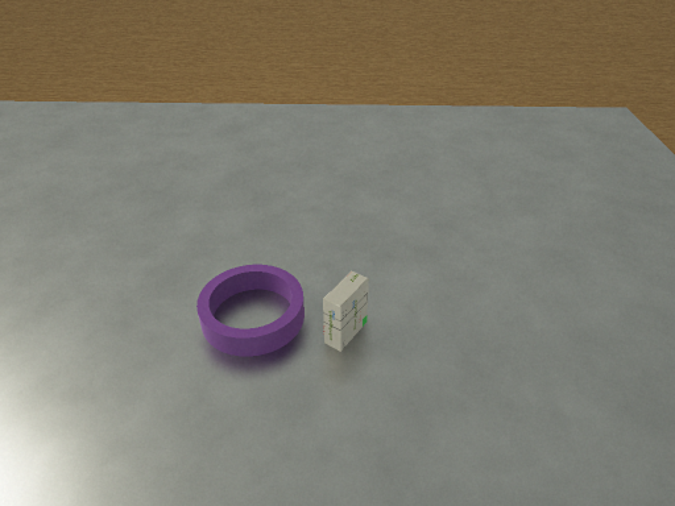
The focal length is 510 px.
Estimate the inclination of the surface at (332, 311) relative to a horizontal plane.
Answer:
89 deg
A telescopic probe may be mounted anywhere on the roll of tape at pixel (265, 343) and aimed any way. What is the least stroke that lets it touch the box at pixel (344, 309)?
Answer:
3 centimetres
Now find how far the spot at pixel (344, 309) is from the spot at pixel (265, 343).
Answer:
8 centimetres
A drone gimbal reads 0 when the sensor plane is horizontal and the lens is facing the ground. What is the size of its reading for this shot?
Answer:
51 deg
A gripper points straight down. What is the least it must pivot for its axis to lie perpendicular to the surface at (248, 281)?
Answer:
90 deg
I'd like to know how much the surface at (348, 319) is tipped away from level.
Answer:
90 deg
